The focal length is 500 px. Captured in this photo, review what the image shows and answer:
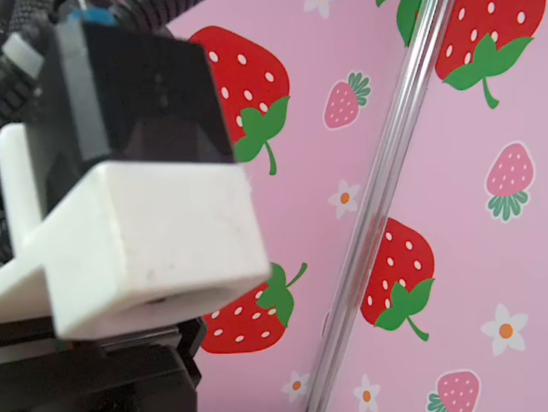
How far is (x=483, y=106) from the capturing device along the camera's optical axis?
2.615ft

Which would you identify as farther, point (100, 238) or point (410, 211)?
point (410, 211)

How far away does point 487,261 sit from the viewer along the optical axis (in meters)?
0.73

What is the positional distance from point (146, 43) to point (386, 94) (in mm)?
842

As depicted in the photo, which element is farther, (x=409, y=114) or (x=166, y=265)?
(x=409, y=114)

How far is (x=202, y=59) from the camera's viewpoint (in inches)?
3.81

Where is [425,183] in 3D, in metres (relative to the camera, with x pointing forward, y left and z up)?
(0.853, -0.235, 0.026)

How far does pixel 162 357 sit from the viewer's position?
0.14 metres

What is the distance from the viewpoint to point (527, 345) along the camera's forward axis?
66.1 cm

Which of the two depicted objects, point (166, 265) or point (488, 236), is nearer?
point (166, 265)

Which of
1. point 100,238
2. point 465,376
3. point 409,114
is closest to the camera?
point 100,238

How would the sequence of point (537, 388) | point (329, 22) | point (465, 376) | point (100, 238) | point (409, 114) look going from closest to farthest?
point (100, 238) < point (537, 388) < point (465, 376) < point (329, 22) < point (409, 114)

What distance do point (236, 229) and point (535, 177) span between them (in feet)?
2.31

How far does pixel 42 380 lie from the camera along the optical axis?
11.9 cm

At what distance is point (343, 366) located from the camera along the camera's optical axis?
917 millimetres

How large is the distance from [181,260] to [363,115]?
831mm

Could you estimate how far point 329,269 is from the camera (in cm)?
91.1

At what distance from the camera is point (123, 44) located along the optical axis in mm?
86

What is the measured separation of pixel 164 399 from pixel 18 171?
0.07 m

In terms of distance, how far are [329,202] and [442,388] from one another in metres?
0.33

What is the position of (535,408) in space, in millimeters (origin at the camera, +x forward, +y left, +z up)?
(633, -316, -235)

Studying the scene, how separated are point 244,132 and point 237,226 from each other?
71.1 centimetres

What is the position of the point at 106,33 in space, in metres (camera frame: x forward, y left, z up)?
(0.084, 0.028, 0.026)
